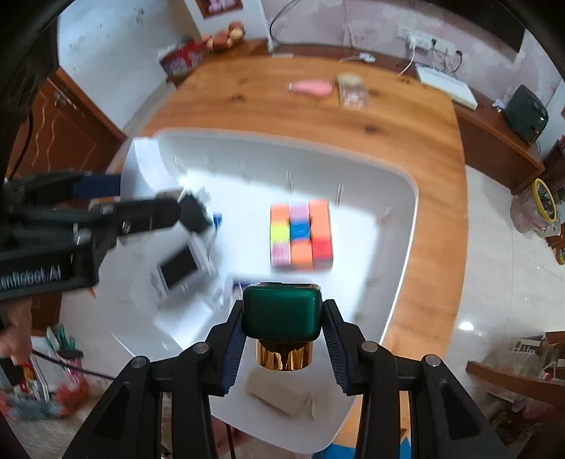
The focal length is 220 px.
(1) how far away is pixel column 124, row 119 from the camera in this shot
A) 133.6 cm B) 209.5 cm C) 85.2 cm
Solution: A)
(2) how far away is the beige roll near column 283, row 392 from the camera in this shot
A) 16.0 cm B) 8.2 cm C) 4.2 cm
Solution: A)
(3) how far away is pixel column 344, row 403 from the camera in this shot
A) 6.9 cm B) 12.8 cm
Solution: B)
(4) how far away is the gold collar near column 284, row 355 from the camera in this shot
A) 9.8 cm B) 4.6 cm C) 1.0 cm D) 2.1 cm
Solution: A)
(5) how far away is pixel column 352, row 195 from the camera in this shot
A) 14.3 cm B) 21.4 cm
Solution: B)
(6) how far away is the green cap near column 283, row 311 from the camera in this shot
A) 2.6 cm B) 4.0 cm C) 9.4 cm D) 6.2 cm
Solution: C)
